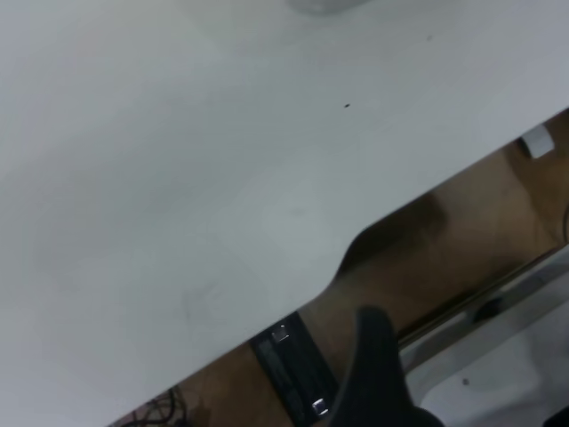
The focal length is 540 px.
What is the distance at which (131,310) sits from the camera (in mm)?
380

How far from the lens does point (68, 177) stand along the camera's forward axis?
39.4 centimetres

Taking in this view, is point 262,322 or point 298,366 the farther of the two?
point 298,366

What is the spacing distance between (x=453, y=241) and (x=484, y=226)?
0.262ft

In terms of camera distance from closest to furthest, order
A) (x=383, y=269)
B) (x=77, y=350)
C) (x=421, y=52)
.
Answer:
(x=77, y=350)
(x=421, y=52)
(x=383, y=269)

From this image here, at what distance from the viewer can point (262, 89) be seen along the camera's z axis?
1.361 ft

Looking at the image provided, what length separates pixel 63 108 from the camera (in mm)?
403

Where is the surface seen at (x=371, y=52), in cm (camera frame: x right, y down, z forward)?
(6.3, -13.0, 42.5)

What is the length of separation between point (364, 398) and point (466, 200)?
122.7 cm

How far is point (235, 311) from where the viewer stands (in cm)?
38.5

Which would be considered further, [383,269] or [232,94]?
[383,269]

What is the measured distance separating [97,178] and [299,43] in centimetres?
18.3

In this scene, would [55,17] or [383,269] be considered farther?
[383,269]

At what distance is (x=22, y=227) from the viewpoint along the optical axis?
0.386m

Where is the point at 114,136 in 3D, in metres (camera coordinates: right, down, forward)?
(-0.129, -0.061, 0.401)

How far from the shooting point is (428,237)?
123.2 centimetres

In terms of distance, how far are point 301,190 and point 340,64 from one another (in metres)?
0.105

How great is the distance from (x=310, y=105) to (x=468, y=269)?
0.925 meters

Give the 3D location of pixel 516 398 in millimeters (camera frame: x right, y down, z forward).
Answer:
(363, 287, 885)

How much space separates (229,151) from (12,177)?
15.4 cm

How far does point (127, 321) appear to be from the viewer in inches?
14.92

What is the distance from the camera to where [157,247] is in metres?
0.389

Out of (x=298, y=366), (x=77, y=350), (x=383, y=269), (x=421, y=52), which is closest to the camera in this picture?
(x=77, y=350)
